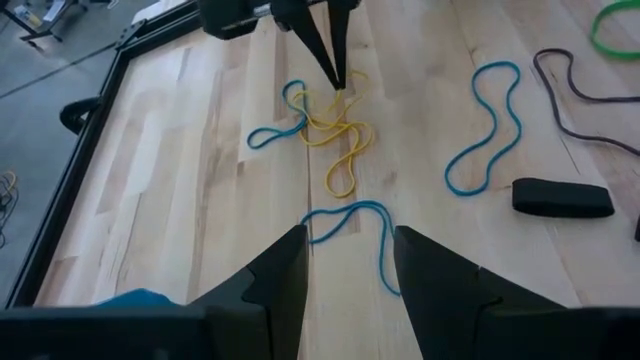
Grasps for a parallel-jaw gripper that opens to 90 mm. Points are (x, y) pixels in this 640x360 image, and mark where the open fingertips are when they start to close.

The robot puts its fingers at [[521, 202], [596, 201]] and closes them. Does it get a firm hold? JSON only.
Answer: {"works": false, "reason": "too_narrow"}

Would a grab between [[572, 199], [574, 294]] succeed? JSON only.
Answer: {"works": false, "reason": "finger_hits_object"}

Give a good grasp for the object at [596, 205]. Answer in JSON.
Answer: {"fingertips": [[555, 174], [560, 231]]}

